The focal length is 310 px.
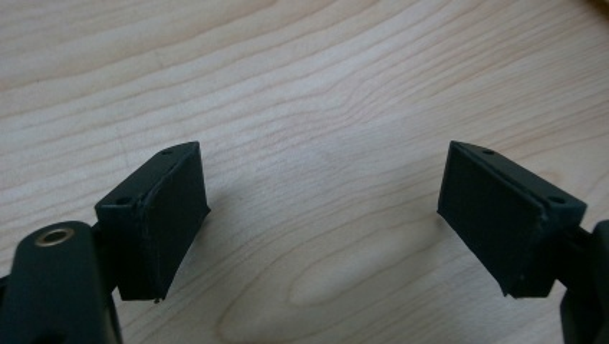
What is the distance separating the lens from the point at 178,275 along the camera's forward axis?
0.10 m

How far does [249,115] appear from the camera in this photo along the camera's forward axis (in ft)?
0.40

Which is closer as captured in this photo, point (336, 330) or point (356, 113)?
point (336, 330)

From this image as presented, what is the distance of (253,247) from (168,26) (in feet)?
0.35

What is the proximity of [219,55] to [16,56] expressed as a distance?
0.08m

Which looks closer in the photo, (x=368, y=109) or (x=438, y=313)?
(x=438, y=313)

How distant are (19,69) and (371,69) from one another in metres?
0.14

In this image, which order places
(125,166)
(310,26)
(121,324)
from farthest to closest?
(310,26) > (125,166) > (121,324)

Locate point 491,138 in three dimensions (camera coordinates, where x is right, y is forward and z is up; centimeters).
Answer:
(7.4, 12.3, 1.4)

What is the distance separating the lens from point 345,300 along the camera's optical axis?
97 mm

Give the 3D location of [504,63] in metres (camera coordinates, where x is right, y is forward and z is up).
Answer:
(0.090, 0.139, 0.049)

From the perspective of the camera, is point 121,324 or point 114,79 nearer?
point 121,324

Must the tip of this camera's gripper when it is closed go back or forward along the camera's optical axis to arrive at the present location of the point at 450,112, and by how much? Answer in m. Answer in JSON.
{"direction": "forward", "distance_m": 0.020}

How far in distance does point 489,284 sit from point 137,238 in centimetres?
10.4

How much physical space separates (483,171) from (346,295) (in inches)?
2.14

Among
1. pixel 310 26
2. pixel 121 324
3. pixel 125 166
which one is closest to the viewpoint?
pixel 121 324

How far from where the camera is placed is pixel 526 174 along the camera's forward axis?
2.80 inches

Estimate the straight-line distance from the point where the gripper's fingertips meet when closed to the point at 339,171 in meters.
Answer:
0.01

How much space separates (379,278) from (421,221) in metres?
0.03

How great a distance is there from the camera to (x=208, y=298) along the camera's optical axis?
0.10 metres

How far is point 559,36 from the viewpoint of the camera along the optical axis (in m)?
0.15

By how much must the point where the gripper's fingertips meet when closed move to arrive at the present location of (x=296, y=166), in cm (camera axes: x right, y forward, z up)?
(-0.8, 0.7, -0.3)

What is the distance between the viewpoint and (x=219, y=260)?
0.10 metres

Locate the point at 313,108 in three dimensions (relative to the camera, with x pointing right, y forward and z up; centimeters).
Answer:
(0.4, 12.5, 2.6)

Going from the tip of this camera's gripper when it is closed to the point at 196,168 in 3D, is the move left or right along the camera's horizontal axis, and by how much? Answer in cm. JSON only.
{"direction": "left", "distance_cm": 3.5}

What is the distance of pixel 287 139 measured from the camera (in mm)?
119

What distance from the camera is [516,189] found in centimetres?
6.6
